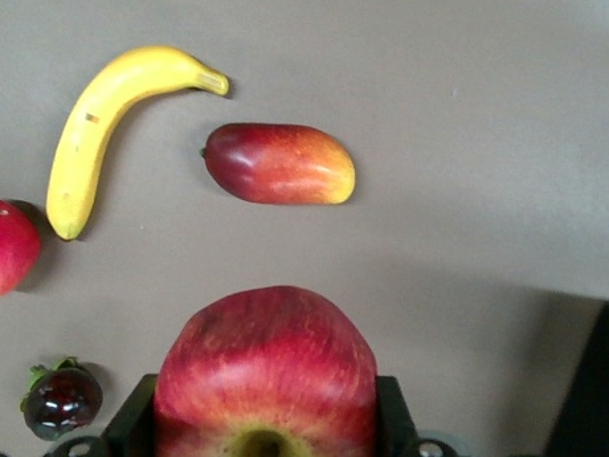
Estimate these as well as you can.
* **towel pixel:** towel not found
* **less depth (the spot at pixel (384, 456) vs the dark berry):** the spot at pixel (384, 456)
* **the spot at pixel (262, 248) camera depth:** 453 millimeters
* **apple visible:** yes
* **camera range to the spot at pixel (182, 420):** 136 millimeters
